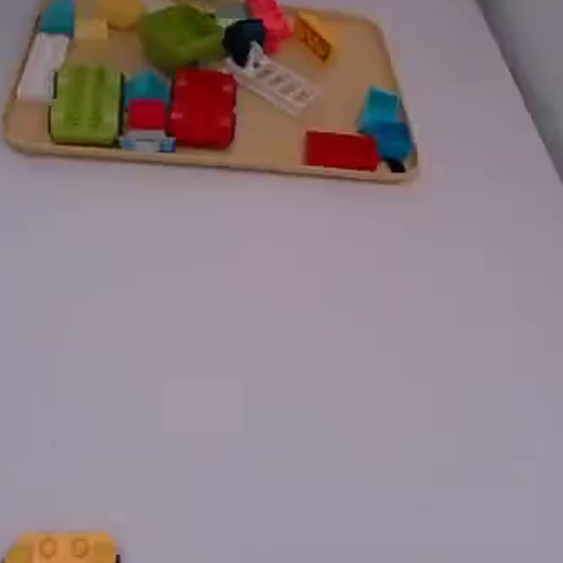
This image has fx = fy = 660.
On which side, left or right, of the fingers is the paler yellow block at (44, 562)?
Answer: Left, that's it.
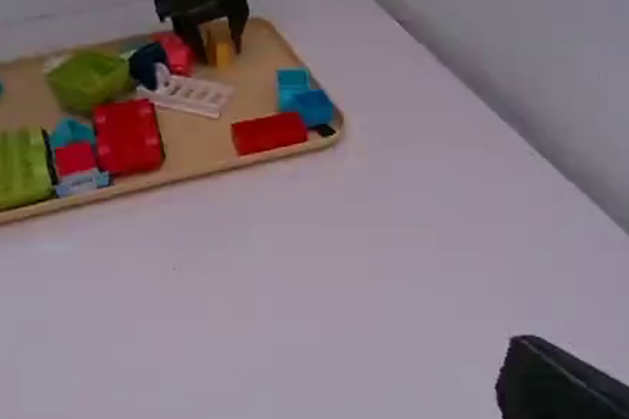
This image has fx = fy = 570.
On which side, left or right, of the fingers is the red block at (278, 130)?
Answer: Right, that's it.
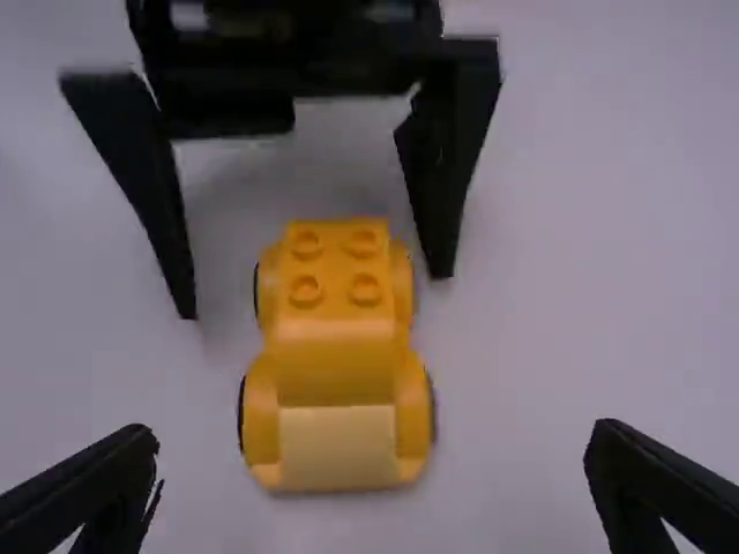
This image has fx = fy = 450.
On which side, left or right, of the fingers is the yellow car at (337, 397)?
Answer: Left, that's it.
